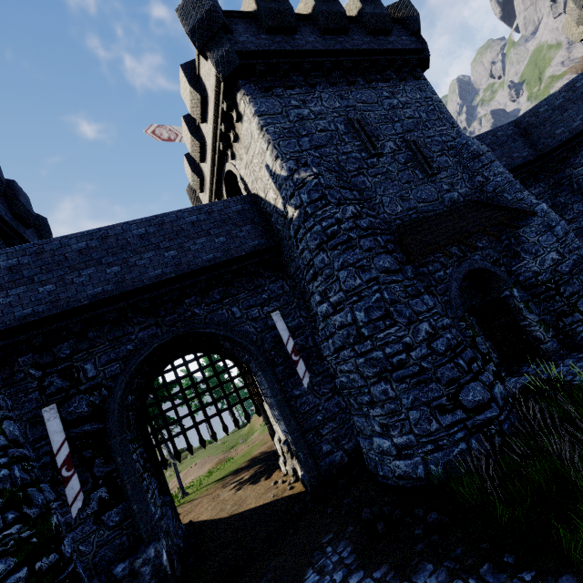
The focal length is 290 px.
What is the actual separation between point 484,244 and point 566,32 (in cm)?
2376

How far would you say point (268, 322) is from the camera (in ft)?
36.9

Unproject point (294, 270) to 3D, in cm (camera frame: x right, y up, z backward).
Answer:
(13, 85, -1164)

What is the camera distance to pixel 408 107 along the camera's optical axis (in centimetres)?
1288

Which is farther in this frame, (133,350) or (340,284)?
(133,350)

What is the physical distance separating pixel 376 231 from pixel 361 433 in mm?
6571

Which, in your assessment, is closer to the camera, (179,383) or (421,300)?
(421,300)

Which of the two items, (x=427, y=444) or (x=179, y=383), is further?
(x=179, y=383)

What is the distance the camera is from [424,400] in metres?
7.44

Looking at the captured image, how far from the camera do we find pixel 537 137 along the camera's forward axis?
16062 millimetres

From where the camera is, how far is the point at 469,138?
43.5ft

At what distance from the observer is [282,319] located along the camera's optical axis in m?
11.5

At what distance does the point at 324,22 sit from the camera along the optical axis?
11.7 m

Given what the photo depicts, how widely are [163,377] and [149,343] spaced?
3.20m

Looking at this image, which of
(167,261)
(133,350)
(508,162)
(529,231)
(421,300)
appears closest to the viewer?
(421,300)

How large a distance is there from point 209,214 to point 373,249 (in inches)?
257

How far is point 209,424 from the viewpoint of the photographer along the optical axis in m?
12.1

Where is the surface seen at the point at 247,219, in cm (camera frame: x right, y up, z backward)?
(-180, 295, -1189)

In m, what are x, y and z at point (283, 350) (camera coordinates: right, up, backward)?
(-0.29, -2.23, -11.05)

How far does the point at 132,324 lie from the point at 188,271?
2.56 meters

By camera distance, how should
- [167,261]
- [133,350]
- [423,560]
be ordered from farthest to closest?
1. [167,261]
2. [133,350]
3. [423,560]

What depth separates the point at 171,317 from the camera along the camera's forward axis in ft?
33.7

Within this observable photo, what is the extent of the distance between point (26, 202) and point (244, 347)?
13255mm
